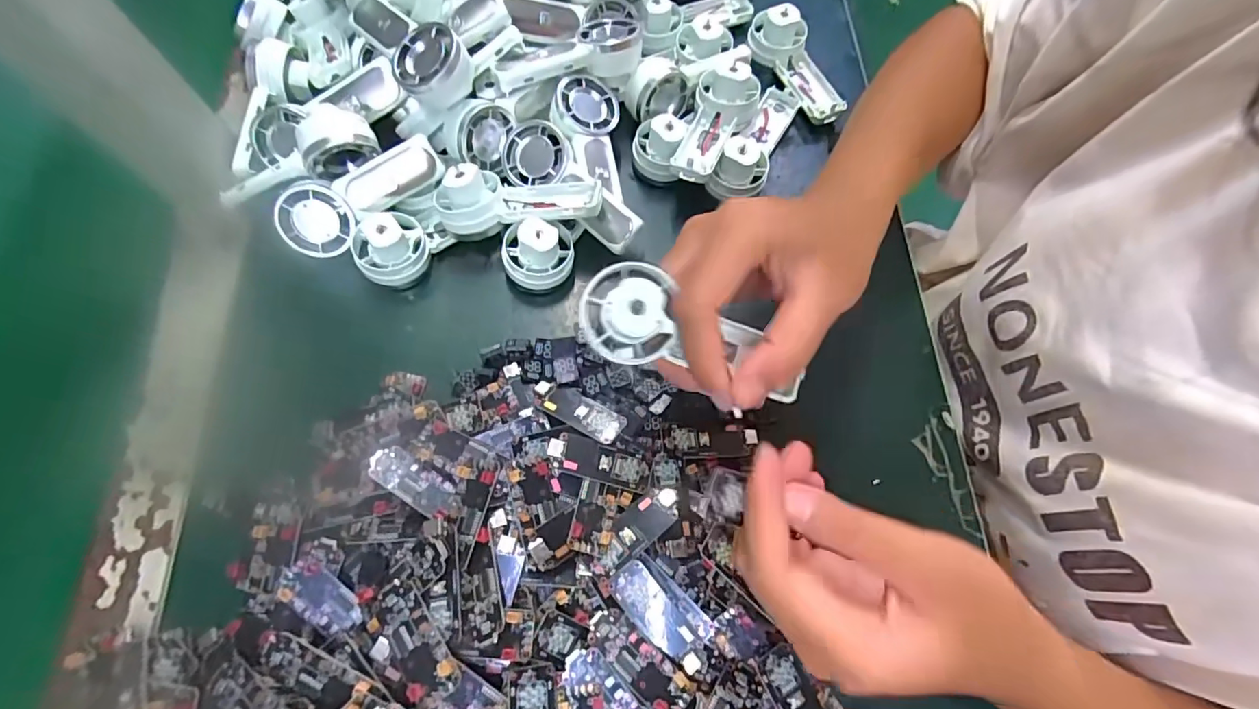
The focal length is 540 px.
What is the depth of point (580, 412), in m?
0.276
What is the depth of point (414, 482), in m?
0.252
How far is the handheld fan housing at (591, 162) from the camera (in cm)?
31.8
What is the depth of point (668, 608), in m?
0.240
